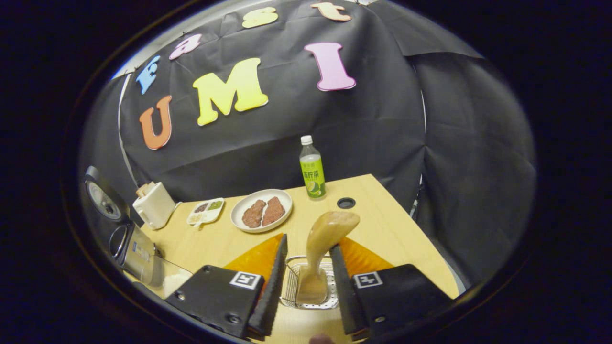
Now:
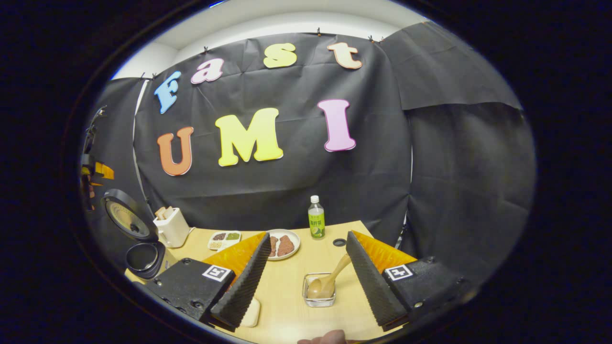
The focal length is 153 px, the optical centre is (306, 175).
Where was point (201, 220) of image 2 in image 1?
[187, 192]
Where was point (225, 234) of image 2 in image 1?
[208, 204]
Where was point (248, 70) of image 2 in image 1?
[226, 34]
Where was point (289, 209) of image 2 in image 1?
[282, 164]
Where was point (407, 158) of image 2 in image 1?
[417, 105]
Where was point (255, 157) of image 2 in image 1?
[236, 108]
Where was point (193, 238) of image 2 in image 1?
[177, 215]
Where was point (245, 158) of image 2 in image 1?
[226, 111]
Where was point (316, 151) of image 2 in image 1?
[307, 92]
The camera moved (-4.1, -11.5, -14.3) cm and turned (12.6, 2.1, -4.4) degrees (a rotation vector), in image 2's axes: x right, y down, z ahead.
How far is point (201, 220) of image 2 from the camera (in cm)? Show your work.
Match in image 1: (187, 192)
Lens distortion: too large to triangulate
Depth by eye ≈ 73.4 cm
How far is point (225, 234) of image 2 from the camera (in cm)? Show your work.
Match in image 1: (208, 204)
Lens distortion: too large to triangulate
Depth by eye ≈ 61.5 cm
